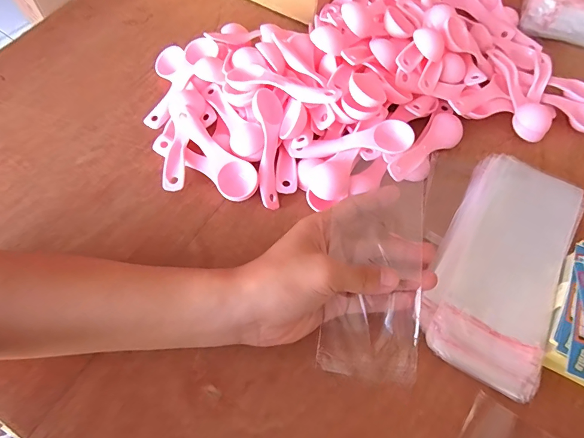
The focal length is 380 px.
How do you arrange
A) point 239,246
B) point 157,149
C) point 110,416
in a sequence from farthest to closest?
point 157,149 → point 239,246 → point 110,416

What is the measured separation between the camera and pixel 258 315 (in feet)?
0.811

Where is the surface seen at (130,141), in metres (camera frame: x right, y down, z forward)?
(-0.168, -0.081, 0.394)

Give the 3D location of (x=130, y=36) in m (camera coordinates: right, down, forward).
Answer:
(-0.205, -0.231, 0.481)

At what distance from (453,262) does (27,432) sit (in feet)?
1.152

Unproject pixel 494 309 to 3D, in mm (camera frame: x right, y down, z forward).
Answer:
(161, 72, 302)

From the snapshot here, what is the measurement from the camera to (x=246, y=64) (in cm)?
38.1

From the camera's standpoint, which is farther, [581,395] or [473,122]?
[473,122]

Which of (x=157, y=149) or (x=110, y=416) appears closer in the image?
(x=110, y=416)

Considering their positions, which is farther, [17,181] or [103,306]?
[17,181]

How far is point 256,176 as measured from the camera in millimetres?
353

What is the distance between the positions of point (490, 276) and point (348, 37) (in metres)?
0.278

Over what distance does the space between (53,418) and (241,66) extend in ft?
1.119

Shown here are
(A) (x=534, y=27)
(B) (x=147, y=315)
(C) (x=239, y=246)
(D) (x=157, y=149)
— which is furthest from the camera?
(A) (x=534, y=27)

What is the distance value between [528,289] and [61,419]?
372 millimetres

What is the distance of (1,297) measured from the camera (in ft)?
0.779

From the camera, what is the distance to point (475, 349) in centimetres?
29.2

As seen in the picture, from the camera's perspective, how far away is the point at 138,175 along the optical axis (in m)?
0.373

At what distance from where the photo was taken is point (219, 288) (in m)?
0.250

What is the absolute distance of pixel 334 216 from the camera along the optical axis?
0.963 ft

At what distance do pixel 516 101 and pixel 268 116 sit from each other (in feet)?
0.905

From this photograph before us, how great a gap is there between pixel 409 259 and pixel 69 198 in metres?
0.312

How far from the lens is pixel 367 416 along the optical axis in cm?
28.5
